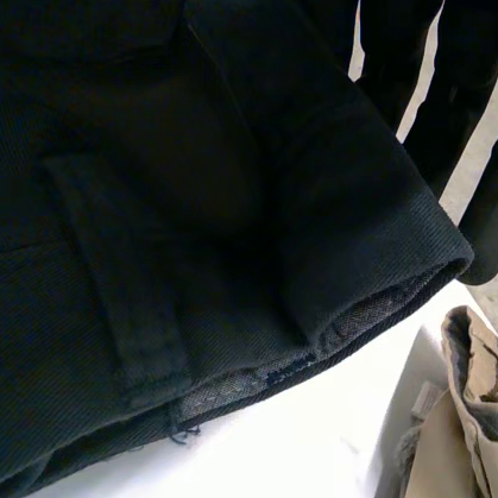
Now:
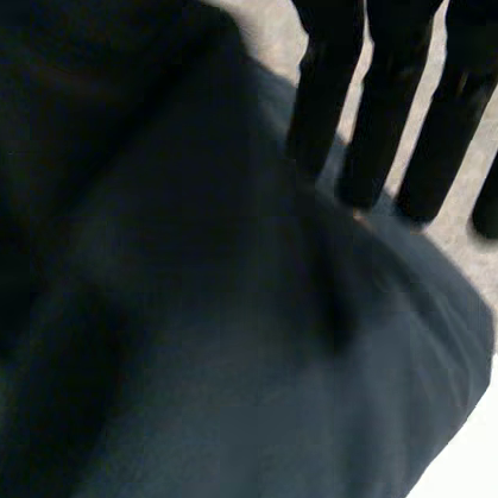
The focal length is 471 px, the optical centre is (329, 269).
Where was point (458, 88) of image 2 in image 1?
moved
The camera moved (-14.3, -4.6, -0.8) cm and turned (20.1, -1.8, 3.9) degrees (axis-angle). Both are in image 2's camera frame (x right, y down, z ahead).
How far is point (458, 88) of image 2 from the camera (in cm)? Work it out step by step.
In image 1: it moved, so can't triangulate
Depth ≈ 12.7 cm
